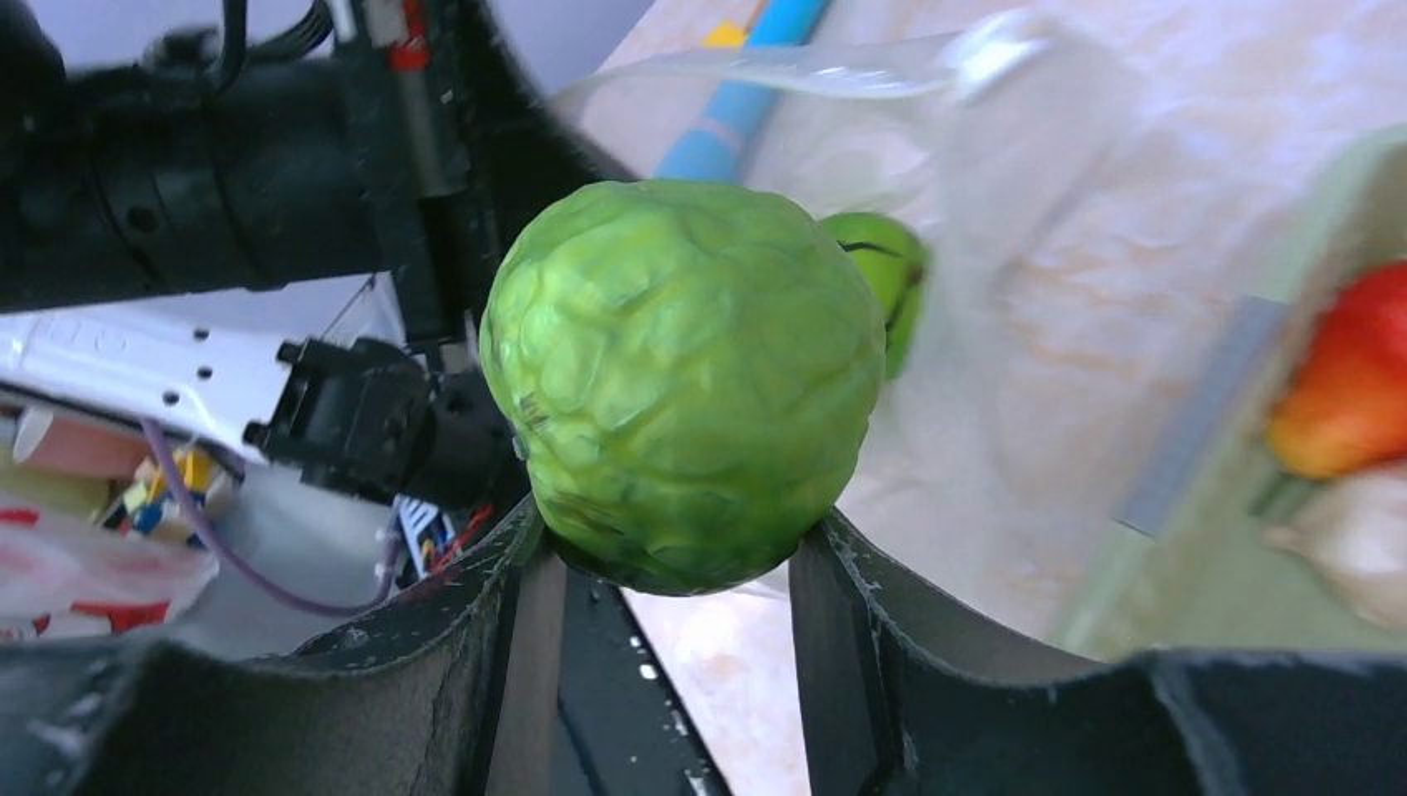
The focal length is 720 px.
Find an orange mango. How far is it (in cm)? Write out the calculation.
Location: (1336, 430)
Opposite edges: (1336, 299), (1336, 476)
Span in the image = 476 - 299 = 177 px
True span ≈ 5.9 cm
Depth = focal length × true span / span in the image = 720 × 5.9 / 177 = 24.0 cm
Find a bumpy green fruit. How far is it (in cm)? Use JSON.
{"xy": [681, 330], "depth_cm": 9.7}
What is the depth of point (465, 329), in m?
0.198
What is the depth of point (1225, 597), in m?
0.259
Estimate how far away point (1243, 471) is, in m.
0.268
